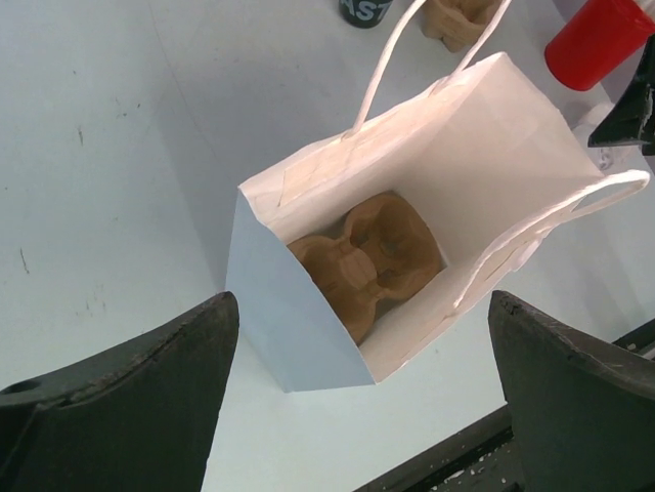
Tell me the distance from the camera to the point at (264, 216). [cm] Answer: 27.5
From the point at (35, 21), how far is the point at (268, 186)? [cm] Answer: 45.5
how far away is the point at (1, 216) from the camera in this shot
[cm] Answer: 43.7
